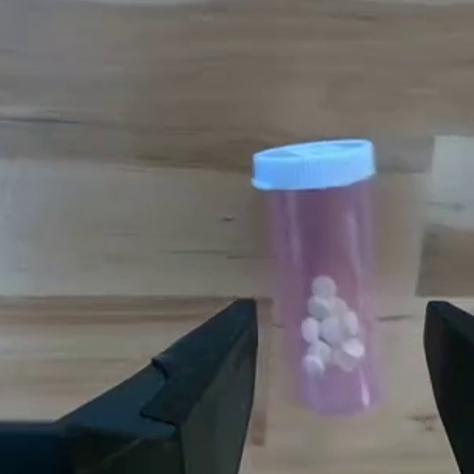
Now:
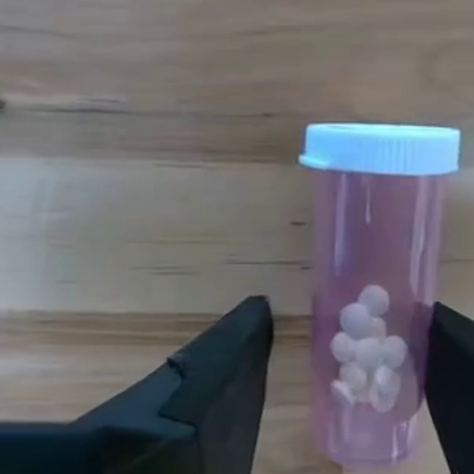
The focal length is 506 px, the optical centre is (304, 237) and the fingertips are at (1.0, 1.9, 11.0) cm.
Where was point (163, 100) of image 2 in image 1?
[112, 113]
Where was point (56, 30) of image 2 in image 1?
[18, 51]
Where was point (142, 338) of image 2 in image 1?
[90, 318]
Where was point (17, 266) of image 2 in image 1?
out of view
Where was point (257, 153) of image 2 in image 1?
[193, 159]
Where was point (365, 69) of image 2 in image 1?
[283, 95]
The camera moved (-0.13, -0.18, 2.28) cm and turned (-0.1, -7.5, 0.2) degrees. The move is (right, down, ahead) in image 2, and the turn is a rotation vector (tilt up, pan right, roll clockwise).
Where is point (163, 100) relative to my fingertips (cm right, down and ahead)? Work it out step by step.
Same point in image 1: (112, 113)
Lens distortion: small, but the shift is too small to rely on once the turn is undone
Estimated depth: about 9.8 cm
Right of the camera = (x - centre x) * depth / focal length = (163 - 304) * 9.8 / 506 = -2.7 cm
Down from the camera = (y - centre y) * depth / focal length = (100 - 237) * 9.8 / 506 = -2.7 cm
Offset = (right, down, depth) - fingertips = (-2.7, -2.7, 9.8) - (1.0, 1.9, 11.0) = (-3.7, -4.6, -1.2) cm
Would closing now pinch that exact spot? no
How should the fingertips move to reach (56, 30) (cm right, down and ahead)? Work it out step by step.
Same point in image 1: (18, 51)
Lens distortion: small
With the camera's turn undone = (18, 51) rotated by (0.1, 7.5, -0.2) degrees = (99, 62)
Shift in x = 99 - 56 = 43 px
Pixels from centre = 99 - 304 = -205 px
Depth = (focal length * move right - pixels from centre * move ahead) / shift = (506 * (-0.13) - (-205) * 2.28) / 43 = (-65.78 - (-467.4)) / 43 = 401.62 / 43 = 9.3 cm
Right of the camera = (x - centre x) * depth / focal length = (56 - 304) * 9.3 / 506 = -4.6 cm
Down from the camera = (y - centre y) * depth / focal length = (30 - 237) * 9.3 / 506 = -3.8 cm
Offset = (right, down, depth) - fingertips = (-4.6, -3.8, 9.3) - (1.0, 1.9, 11.0) = (-5.6, -5.7, -1.7) cm
Would closing now pinch that exact spot? no
